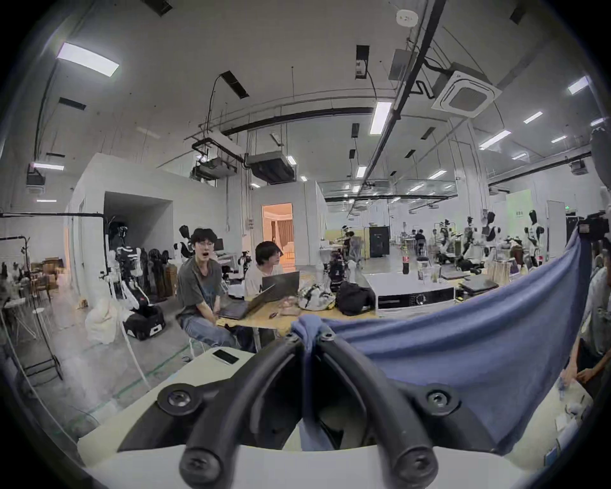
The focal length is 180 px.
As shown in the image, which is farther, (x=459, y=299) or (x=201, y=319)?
(x=201, y=319)

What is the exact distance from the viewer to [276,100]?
12.982ft

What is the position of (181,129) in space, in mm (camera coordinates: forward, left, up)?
(4453, 4291, 4014)

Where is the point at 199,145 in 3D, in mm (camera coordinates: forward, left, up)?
(3498, 2591, 2442)

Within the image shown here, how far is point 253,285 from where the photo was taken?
1.482 meters

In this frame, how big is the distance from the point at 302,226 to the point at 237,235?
2205 millimetres

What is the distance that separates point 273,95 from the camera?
12.759ft

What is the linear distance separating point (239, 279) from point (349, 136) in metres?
6.660

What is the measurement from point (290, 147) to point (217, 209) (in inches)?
162.95

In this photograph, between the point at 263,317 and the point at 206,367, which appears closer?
the point at 206,367

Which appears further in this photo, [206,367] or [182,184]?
[182,184]

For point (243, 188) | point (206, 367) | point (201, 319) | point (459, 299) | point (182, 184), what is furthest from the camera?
point (243, 188)

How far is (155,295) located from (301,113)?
17.198 ft

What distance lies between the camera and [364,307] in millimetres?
1079

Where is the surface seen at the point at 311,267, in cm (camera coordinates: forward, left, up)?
(573.1, -17.5, -70.7)

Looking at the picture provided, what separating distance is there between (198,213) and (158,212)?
1199 mm

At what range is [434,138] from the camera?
5461 millimetres

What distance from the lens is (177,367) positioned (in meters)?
1.225

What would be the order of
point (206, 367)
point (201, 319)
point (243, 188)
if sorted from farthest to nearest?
1. point (243, 188)
2. point (201, 319)
3. point (206, 367)

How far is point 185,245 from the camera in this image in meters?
2.926

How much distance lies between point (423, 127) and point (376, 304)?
24.922ft

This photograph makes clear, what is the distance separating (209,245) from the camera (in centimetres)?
128.1

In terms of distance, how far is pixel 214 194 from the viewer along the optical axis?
5.320 m
